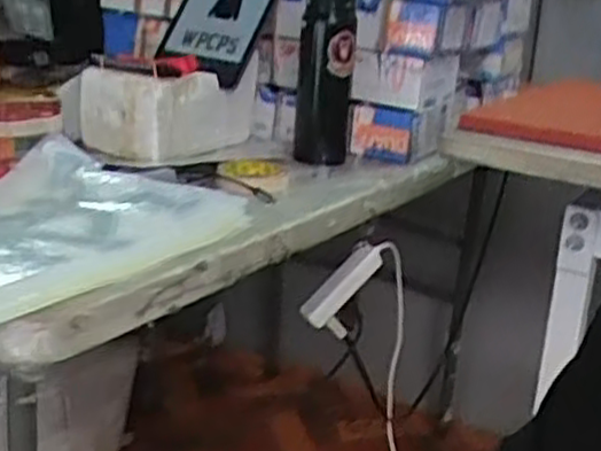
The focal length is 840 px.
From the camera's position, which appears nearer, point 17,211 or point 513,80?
point 17,211

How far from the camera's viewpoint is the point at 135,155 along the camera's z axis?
3.619ft

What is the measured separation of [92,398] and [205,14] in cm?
62.7

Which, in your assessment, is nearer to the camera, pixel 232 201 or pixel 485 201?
pixel 232 201

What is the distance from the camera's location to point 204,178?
104.2 cm

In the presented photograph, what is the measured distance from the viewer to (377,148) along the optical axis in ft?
4.087

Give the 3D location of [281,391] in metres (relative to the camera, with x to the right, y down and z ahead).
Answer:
(-0.044, 0.387, 1.962)

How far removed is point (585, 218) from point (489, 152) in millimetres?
237

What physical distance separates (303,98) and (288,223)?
1.023 ft

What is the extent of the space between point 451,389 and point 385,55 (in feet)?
2.945

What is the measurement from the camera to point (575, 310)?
105.3 centimetres

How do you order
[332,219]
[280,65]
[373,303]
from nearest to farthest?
[332,219] < [280,65] < [373,303]

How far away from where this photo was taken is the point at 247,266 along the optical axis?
34.21 inches

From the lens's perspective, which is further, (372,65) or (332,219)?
(372,65)

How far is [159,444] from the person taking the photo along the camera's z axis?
5.621 feet

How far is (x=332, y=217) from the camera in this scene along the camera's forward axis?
1007 millimetres

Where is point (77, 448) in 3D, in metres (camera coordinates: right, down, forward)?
(-0.347, 0.346, 1.321)

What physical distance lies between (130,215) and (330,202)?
25.3 cm

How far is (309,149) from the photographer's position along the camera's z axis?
1.204 meters

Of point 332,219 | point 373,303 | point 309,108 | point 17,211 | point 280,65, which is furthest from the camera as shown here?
point 373,303

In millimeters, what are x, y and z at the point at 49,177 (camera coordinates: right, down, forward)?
(-286, -55, 964)

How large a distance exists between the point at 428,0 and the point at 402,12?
0.135 ft

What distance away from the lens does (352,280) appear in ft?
3.531
